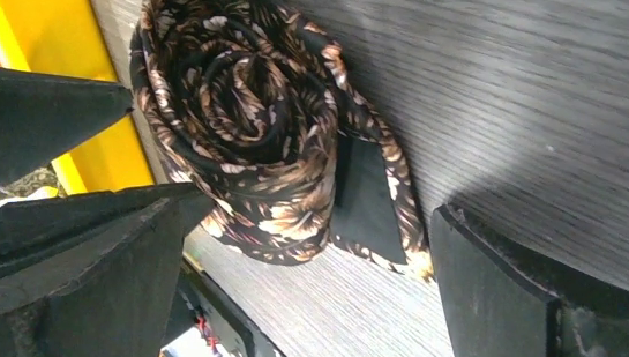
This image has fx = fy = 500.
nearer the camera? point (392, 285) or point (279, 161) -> Point (279, 161)
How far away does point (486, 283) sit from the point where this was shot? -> 104 millimetres
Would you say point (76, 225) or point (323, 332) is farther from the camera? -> Point (323, 332)
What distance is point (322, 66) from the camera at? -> 138 millimetres
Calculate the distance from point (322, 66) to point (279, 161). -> 29 millimetres
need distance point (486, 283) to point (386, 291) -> 100 millimetres
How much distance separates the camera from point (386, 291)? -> 201 millimetres
